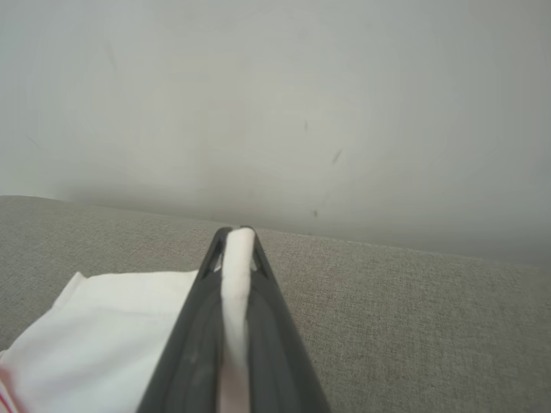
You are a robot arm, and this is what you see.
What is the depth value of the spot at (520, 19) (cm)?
19.2cm
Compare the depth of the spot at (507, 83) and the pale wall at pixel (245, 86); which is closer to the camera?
The spot at (507, 83)
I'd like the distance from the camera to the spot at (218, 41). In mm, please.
240mm
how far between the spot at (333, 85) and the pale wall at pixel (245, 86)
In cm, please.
8.1cm
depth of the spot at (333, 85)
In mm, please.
244mm
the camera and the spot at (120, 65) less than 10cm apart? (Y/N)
N
